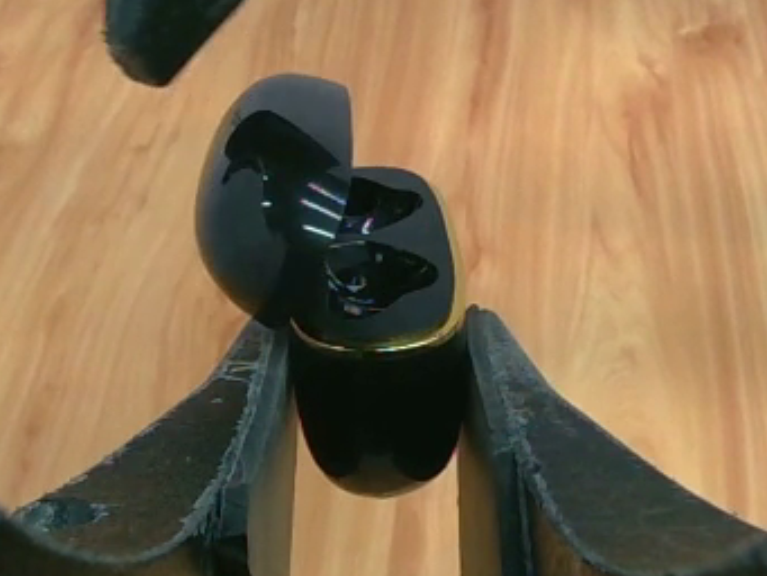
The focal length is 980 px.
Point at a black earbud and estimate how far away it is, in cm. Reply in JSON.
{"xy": [325, 244], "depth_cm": 11.7}
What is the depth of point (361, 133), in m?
0.561
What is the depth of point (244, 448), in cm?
9.0
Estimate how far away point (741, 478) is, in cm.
43.2
